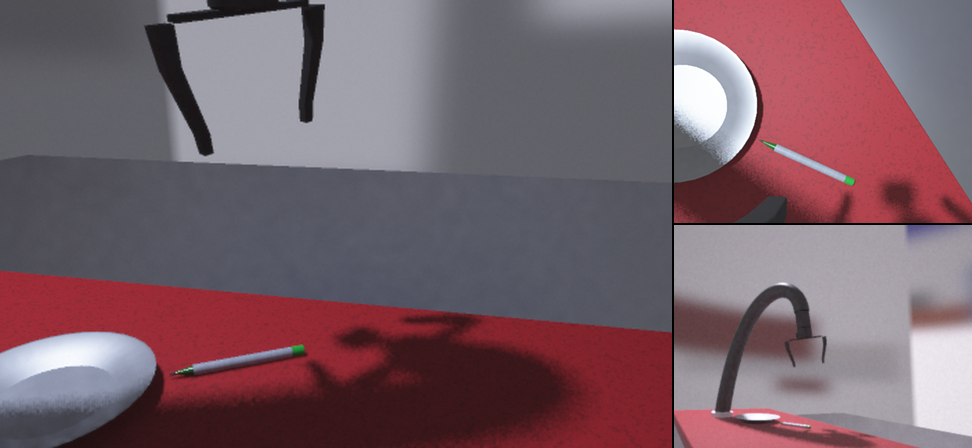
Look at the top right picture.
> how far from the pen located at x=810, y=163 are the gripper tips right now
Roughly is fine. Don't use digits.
Twenty-three centimetres.
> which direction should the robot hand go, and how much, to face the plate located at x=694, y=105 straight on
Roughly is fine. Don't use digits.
Left twenty-two centimetres / up four centimetres.
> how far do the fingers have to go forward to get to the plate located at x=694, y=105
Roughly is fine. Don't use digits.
Twenty centimetres.
